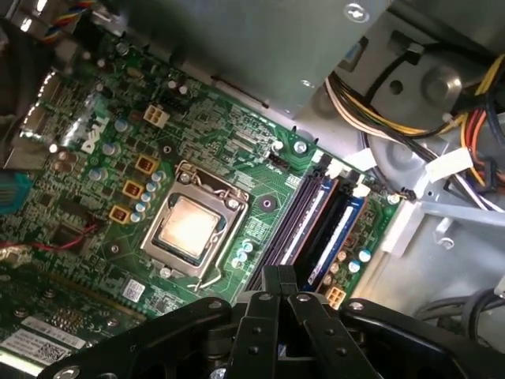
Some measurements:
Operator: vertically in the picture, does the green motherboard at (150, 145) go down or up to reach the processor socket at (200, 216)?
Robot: down
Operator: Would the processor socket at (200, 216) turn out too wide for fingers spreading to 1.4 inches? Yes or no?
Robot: yes
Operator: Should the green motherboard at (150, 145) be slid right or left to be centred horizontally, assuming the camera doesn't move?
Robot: right
